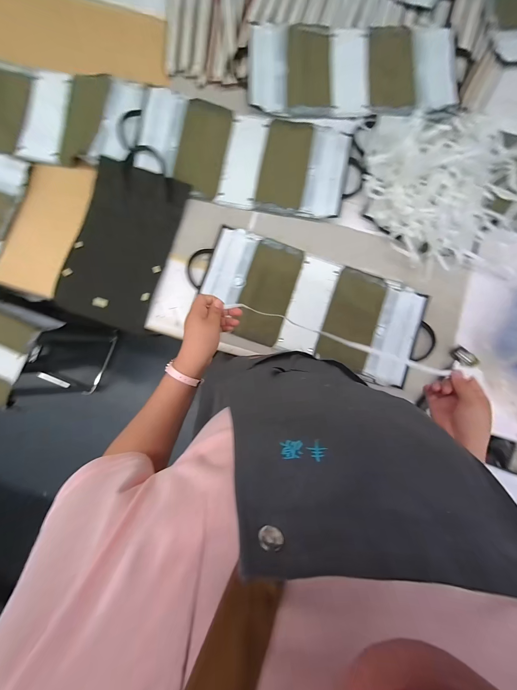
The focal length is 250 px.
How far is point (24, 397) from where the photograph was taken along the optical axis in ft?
4.441

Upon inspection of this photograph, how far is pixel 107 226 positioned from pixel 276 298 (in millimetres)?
439

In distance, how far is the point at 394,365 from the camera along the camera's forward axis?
567mm

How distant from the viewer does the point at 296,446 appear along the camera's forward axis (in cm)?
19.8

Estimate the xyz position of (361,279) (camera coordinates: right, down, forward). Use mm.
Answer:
(249, -157, 592)

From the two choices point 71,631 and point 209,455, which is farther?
point 209,455

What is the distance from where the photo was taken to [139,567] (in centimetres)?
13.8

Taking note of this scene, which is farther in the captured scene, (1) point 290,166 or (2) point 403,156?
(1) point 290,166

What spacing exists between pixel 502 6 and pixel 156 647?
141.6 centimetres

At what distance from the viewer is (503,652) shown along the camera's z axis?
13.8cm

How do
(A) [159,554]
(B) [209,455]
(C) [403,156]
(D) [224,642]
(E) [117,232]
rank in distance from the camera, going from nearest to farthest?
1. (D) [224,642]
2. (A) [159,554]
3. (B) [209,455]
4. (C) [403,156]
5. (E) [117,232]

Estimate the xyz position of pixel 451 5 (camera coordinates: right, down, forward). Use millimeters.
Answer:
(510, -895, 648)

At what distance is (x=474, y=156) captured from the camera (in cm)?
53.7

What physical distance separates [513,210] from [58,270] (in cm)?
103.5

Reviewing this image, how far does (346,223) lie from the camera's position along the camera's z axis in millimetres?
633

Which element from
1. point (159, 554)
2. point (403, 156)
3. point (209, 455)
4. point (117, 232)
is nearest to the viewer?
point (159, 554)

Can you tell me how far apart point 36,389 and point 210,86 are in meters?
1.642

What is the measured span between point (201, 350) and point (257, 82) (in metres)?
0.730

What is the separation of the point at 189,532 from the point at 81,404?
75.90 inches

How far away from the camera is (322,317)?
592 millimetres

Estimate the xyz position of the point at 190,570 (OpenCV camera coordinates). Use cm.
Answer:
(-3.8, 12.8, 13.9)

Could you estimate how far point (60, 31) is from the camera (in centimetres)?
71.7

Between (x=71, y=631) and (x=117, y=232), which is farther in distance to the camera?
(x=117, y=232)
